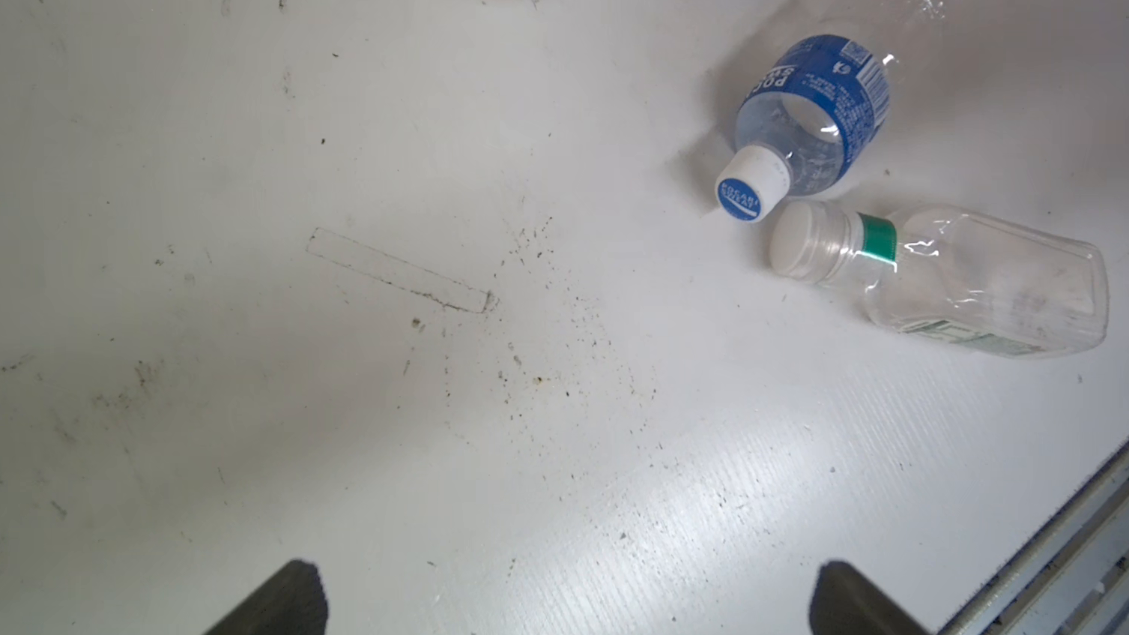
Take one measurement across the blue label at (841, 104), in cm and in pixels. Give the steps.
True span ~ 5.7 cm
Edges: (785, 54), (874, 133)
Span in pixels = sqrt((874 - 785)**2 + (133 - 54)**2) = 119 px
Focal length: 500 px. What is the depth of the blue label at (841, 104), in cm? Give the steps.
Depth = focal length * true span / span in pixels = 500 * 5.7 / 119 = 23.9 cm
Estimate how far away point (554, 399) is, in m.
0.245
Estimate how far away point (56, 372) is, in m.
0.200
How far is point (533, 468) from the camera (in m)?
0.238
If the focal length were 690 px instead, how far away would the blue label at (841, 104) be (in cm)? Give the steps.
Depth = focal length * true span / span in pixels = 690 * 5.7 / 119 = 33.1 cm
